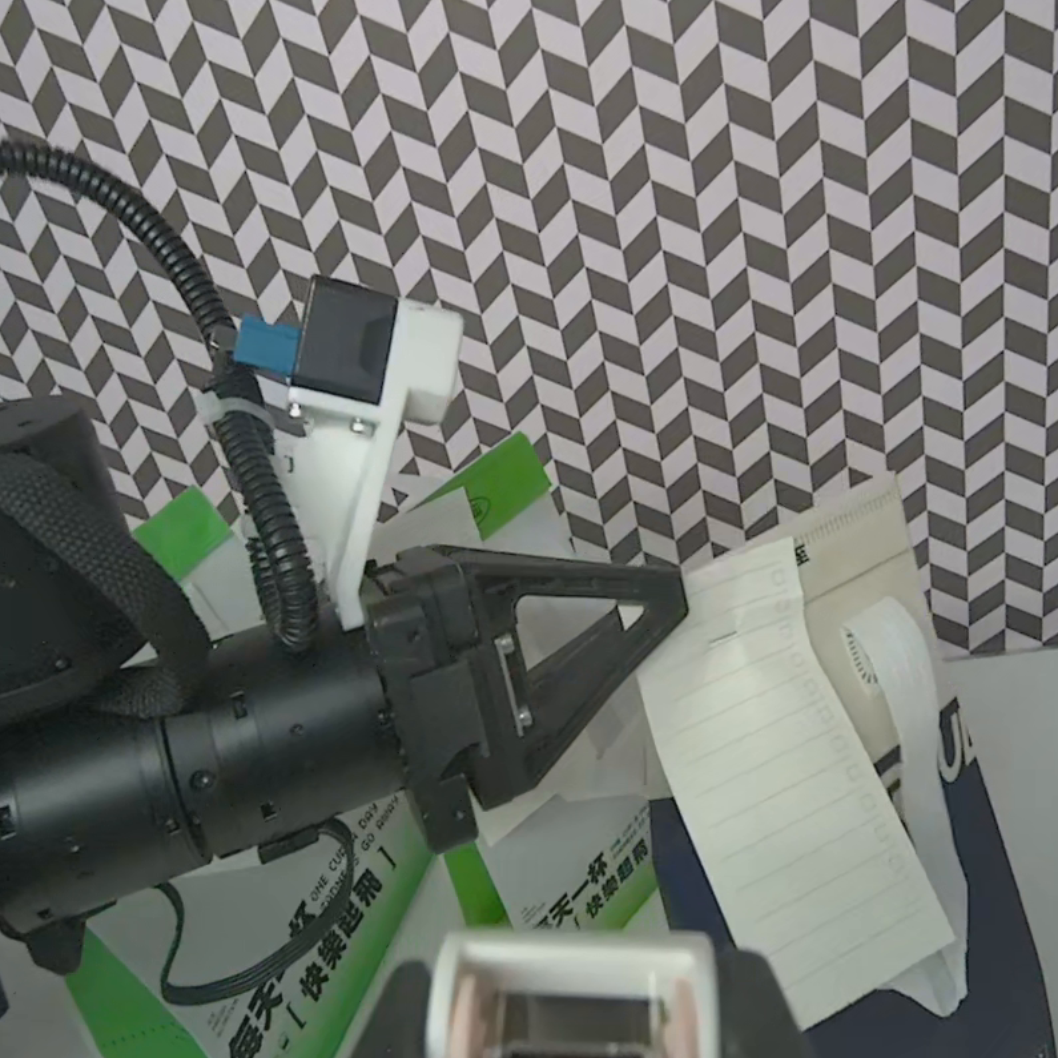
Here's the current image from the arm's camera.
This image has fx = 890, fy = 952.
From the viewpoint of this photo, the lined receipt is 27.7 cm away.
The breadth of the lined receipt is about 6.0 cm.
